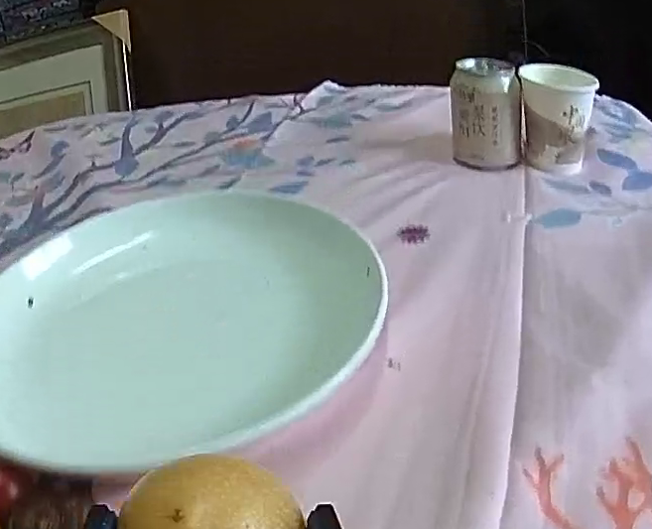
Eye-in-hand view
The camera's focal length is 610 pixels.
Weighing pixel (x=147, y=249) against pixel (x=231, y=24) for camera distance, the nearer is pixel (x=147, y=249).
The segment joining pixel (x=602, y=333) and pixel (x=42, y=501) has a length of 0.30m.
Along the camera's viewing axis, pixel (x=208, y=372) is 0.32m out.
